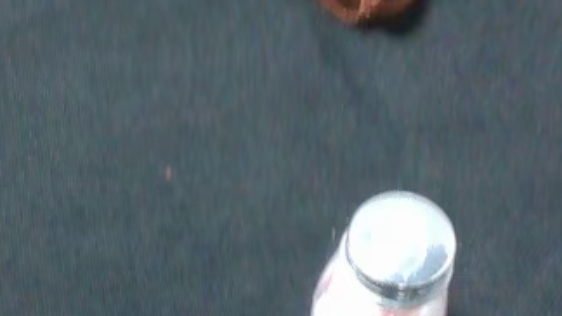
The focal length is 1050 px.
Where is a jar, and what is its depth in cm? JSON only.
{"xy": [380, 292], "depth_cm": 30.1}
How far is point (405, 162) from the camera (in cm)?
41.4
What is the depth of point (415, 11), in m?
0.45
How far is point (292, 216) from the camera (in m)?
0.40
